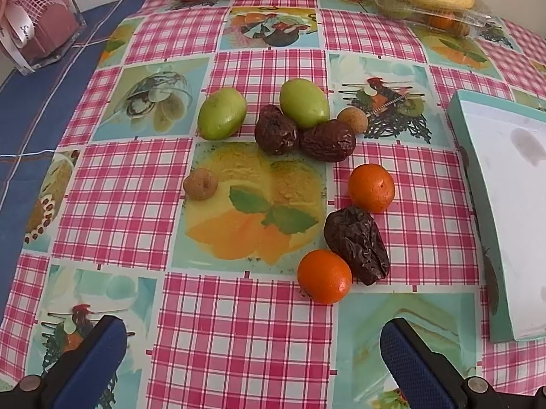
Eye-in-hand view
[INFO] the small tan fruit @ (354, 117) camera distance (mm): 226
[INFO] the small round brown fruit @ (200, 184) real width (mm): 27
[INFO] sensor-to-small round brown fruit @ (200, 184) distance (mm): 227
